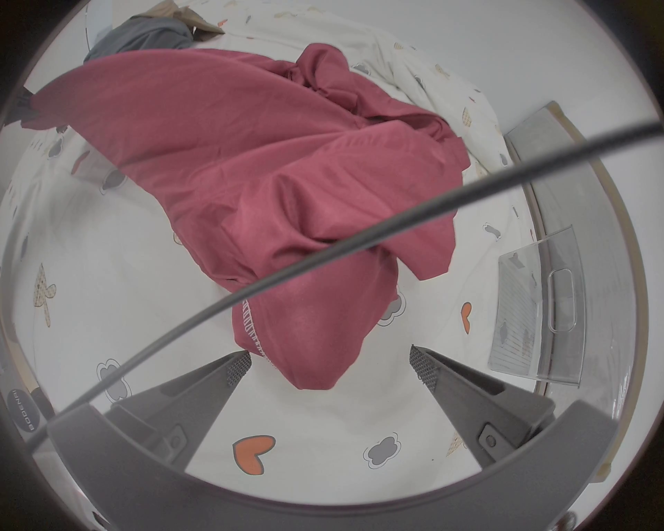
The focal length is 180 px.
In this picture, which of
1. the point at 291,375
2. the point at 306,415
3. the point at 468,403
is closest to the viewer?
the point at 468,403

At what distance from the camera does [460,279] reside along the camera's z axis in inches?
8.20

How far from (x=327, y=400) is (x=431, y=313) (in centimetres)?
13.8

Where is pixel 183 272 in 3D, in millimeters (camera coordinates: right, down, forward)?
(-113, 5, 113)

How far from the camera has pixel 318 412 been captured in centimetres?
11.6

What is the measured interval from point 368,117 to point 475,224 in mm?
242

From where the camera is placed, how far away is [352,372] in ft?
0.43

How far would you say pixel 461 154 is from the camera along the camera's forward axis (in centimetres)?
21.4

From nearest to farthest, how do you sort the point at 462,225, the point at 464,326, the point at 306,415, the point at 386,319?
the point at 306,415, the point at 386,319, the point at 464,326, the point at 462,225

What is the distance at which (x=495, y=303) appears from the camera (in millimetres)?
231

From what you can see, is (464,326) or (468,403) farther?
(464,326)

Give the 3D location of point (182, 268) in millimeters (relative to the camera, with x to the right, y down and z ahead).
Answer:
(-115, 2, 114)

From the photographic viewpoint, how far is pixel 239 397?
105mm

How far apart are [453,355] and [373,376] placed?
0.413ft

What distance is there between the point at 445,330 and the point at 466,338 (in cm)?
4.9

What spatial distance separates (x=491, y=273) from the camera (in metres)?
0.24

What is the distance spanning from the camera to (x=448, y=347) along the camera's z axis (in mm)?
181

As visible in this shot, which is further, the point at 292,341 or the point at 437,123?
the point at 437,123

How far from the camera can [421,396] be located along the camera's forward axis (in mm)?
156

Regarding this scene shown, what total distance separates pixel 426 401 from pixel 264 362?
182mm

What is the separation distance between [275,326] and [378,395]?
0.12m

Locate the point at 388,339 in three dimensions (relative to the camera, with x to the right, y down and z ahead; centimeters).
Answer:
(5.1, 6.6, 15.0)

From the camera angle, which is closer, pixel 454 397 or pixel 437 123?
pixel 454 397
